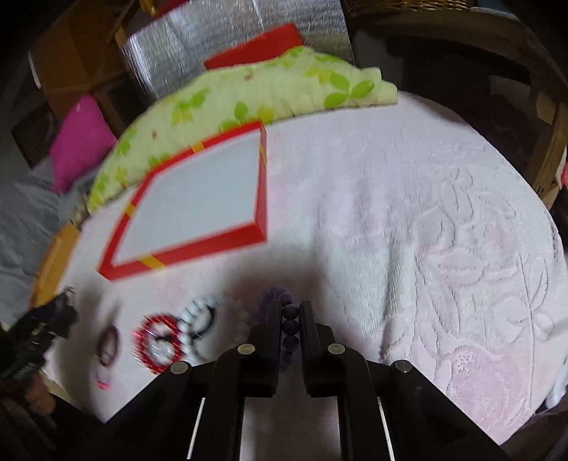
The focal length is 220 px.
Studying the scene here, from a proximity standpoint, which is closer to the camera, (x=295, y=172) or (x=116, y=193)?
(x=295, y=172)

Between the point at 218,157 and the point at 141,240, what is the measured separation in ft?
0.615

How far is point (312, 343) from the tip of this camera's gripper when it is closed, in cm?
5.1

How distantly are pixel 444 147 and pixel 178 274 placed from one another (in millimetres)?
397

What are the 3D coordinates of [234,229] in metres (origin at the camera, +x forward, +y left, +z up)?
(0.189, 0.047, 0.019)

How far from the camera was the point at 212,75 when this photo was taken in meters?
0.473

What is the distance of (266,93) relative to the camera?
0.343 meters

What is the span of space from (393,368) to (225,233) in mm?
169

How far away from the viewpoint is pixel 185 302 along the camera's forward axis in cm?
19.3

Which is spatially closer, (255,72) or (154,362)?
(154,362)

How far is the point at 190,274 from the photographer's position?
0.694ft

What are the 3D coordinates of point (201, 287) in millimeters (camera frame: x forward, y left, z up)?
(198, 84, -36)

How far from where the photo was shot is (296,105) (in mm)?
358

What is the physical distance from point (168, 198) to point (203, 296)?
216 mm

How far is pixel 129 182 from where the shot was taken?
0.446m

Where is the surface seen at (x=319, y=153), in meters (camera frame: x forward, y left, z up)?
(0.281, -0.044, 0.135)

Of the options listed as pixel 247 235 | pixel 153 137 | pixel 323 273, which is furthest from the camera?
pixel 153 137

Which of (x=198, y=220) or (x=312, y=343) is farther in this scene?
(x=198, y=220)

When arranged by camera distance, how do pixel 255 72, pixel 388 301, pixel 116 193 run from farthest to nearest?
pixel 116 193 → pixel 255 72 → pixel 388 301

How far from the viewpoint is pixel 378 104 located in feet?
1.140

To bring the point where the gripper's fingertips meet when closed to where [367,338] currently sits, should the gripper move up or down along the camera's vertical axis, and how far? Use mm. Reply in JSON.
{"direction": "down", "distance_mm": 25}

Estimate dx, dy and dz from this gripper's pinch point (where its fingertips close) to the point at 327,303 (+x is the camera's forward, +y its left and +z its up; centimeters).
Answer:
(2.9, -2.9, -0.3)

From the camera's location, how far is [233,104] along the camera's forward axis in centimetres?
35.6

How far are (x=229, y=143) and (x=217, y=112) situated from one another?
0.300ft

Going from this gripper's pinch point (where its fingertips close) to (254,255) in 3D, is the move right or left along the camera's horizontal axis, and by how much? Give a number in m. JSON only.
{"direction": "left", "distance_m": 0.032}

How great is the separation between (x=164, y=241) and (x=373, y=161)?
11.40 inches

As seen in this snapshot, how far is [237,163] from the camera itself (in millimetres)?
307
